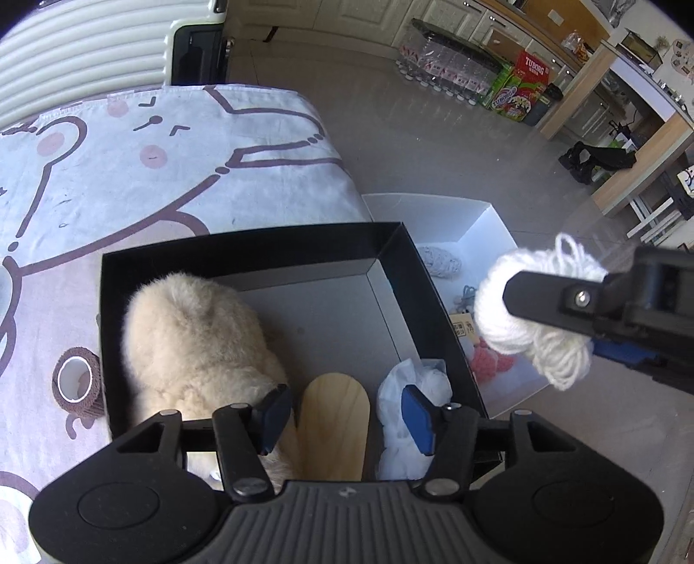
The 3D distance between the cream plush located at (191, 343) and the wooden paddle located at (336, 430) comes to 3.9 inches.
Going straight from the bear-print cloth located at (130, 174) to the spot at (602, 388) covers 37.8 inches.
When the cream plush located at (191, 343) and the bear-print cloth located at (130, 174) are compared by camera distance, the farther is the bear-print cloth.
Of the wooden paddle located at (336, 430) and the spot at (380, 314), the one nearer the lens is the wooden paddle located at (336, 430).
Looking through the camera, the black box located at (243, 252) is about 7.6 inches away.
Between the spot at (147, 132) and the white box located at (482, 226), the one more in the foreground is the spot at (147, 132).
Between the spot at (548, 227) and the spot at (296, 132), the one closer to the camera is the spot at (296, 132).
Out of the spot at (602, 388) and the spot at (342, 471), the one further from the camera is the spot at (602, 388).
